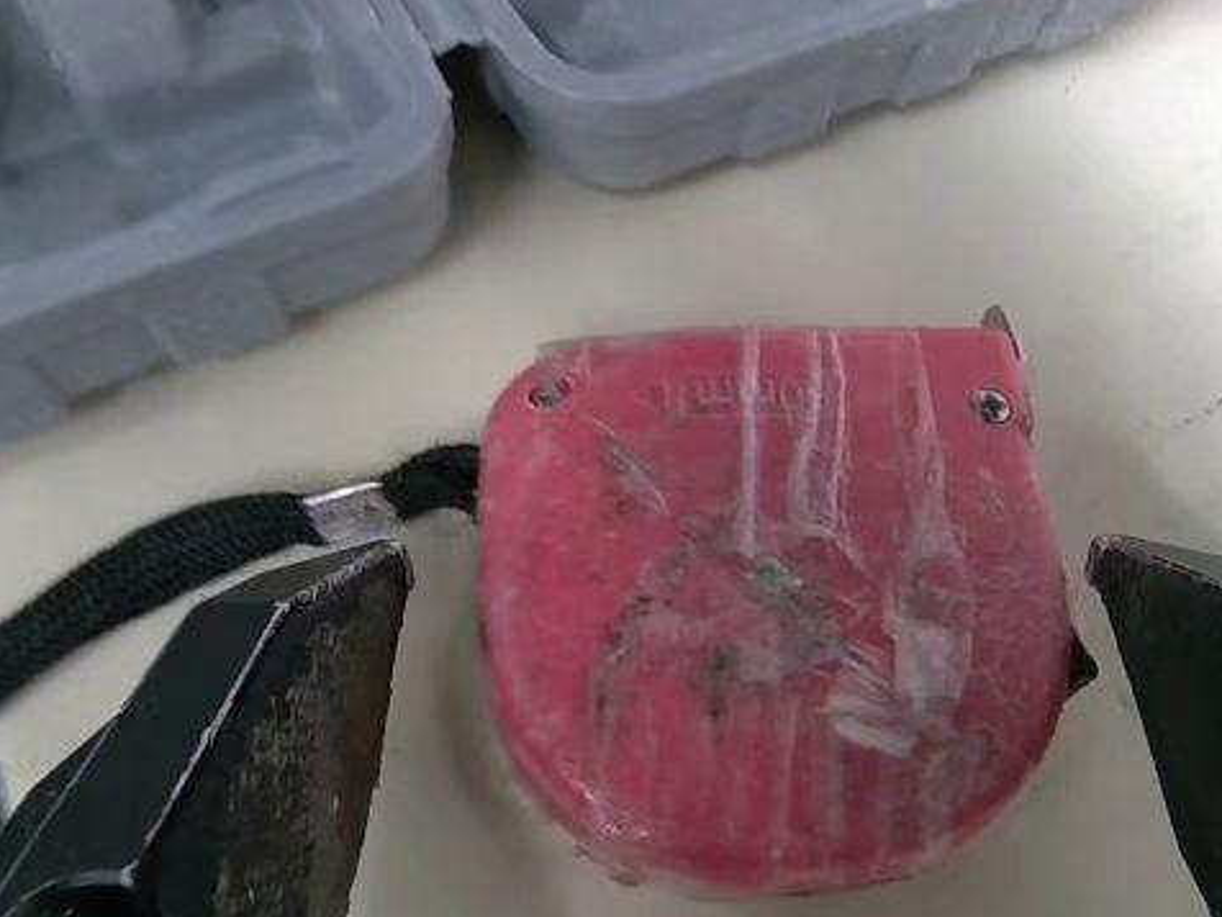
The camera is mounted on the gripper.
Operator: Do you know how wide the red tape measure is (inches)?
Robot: 2.1 inches
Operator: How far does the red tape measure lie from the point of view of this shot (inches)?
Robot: 3.5 inches
